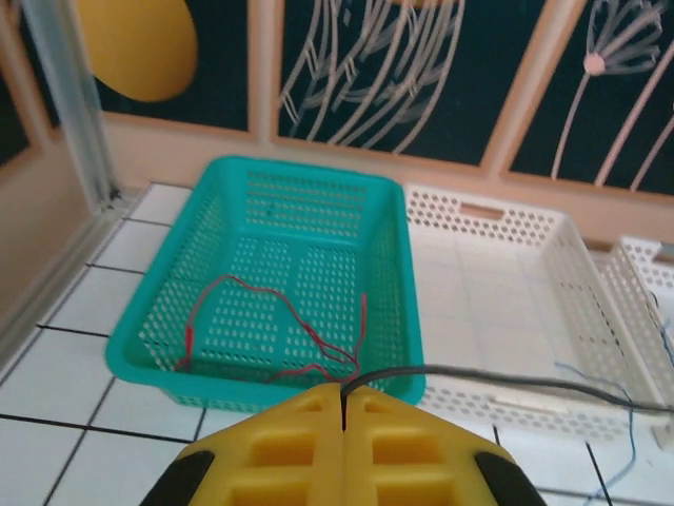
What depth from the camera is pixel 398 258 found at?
1.535 ft

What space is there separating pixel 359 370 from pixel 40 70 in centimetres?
54.0

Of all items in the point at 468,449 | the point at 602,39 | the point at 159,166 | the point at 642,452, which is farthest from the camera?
the point at 159,166

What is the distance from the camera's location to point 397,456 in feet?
0.241

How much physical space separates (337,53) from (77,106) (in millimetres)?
367

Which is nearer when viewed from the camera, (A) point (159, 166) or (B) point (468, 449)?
(B) point (468, 449)

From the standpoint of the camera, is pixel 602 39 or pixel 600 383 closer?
pixel 600 383

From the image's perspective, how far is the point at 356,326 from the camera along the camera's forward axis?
50.9cm

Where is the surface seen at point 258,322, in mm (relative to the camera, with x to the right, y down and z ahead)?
(-91, 79, 495)

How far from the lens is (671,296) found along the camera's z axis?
2.042 feet

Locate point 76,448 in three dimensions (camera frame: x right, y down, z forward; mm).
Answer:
(-232, 173, 370)

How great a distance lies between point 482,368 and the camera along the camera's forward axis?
1.599ft

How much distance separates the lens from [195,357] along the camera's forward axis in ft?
1.458

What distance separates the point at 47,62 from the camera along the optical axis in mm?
521

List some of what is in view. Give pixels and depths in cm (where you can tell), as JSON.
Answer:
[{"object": "dark grey cable", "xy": [504, 378]}, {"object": "teal basket", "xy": [305, 169], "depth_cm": 56.9}]

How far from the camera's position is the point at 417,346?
371 millimetres

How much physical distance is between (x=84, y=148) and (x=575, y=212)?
30.12 inches
